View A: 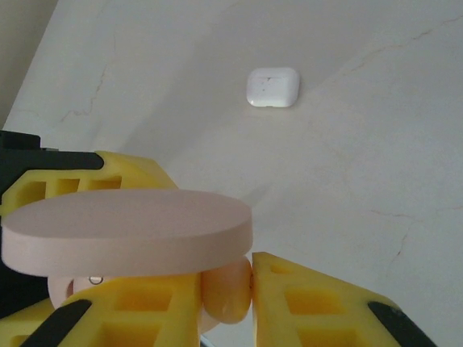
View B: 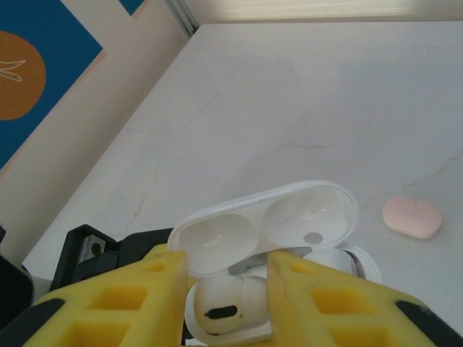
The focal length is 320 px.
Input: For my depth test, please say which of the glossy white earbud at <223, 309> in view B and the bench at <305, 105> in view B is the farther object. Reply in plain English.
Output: Of the pair the glossy white earbud at <223, 309> in view B and the bench at <305, 105> in view B, the one farther out is the bench.
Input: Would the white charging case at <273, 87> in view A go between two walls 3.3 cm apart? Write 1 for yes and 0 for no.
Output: 0
